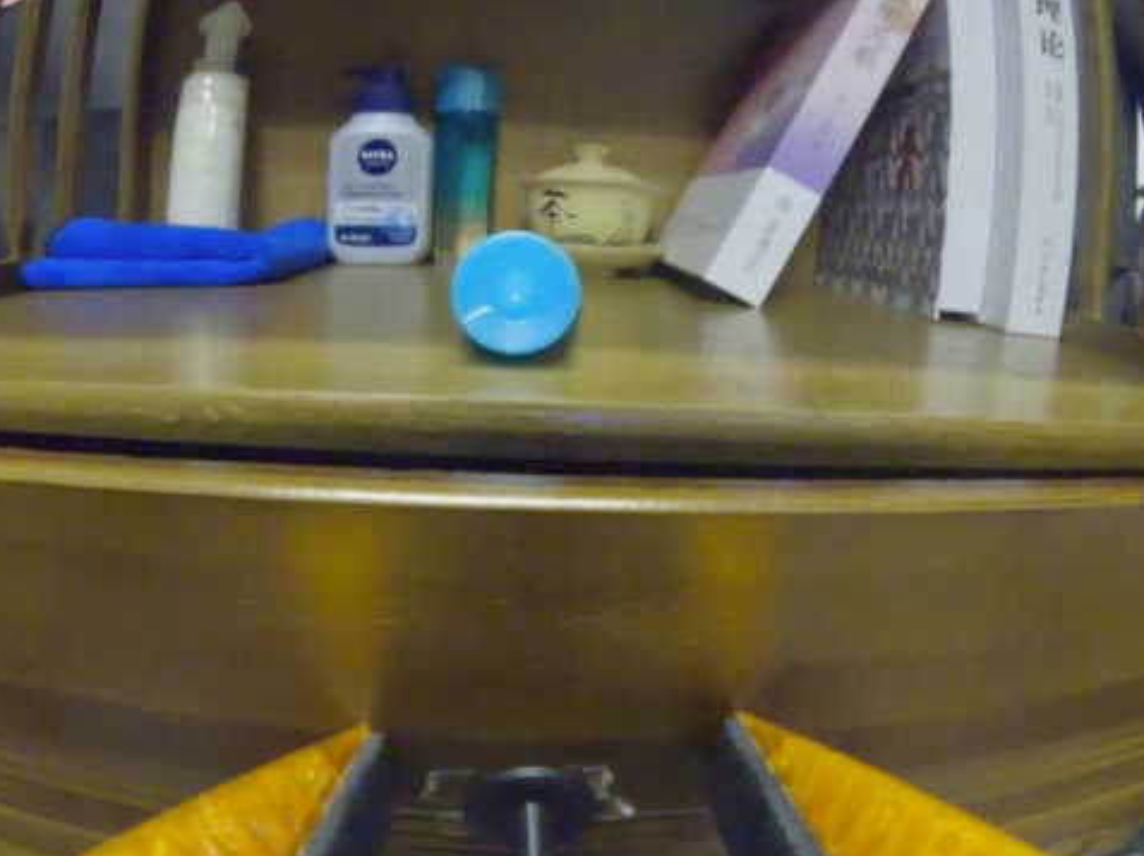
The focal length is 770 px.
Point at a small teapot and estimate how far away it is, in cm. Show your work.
Position in the image: (583, 200)
Edge pixels: (528, 195), (651, 195)
Apparent span = 651 - 528 = 123 px
Physical span: about 6.7 cm
Distance from the camera = focal length * physical span / apparent span = 770 * 6.7 / 123 = 41.9 cm
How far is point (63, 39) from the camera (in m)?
0.319
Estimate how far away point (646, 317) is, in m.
0.270
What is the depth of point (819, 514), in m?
0.129
